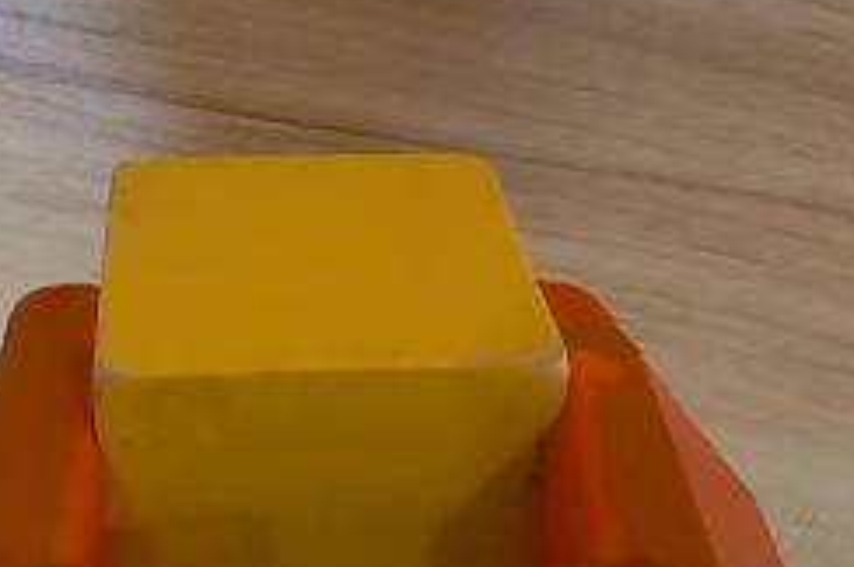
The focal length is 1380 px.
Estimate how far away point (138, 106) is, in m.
0.186
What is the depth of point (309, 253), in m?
0.129
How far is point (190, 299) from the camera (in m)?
0.123
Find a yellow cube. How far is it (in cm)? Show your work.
Pixel: (323, 327)
Endpoints: (97, 421), (559, 407)
Size in pixels = sqrt((559 - 97)^2 + (421 - 407)^2) = 462 px
Actual size: about 4.0 cm
Depth = focal length * actual size / size in pixels = 1380 * 4.0 / 462 = 11.9 cm
